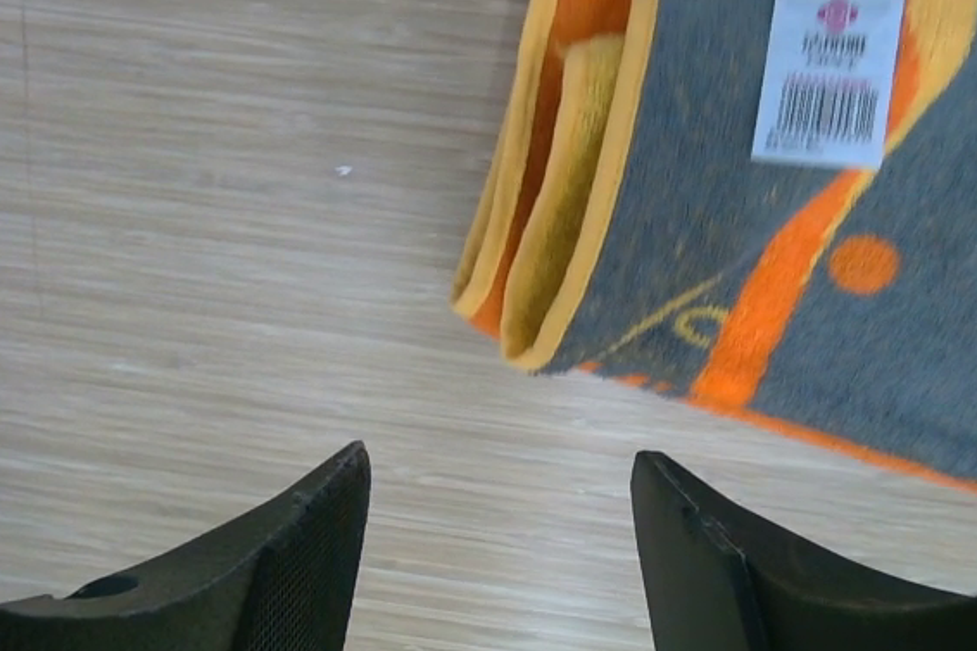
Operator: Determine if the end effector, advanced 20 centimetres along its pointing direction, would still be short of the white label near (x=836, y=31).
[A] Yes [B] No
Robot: [B] No
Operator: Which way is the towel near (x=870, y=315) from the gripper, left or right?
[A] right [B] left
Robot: [A] right
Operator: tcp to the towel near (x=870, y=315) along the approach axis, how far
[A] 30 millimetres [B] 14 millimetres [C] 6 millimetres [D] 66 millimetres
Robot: [D] 66 millimetres
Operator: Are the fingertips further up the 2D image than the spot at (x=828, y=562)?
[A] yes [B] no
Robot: [A] yes
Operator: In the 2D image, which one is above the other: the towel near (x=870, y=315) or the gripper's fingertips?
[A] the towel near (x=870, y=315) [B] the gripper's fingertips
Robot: [A] the towel near (x=870, y=315)
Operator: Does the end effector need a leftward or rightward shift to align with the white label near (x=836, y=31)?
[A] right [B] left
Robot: [A] right
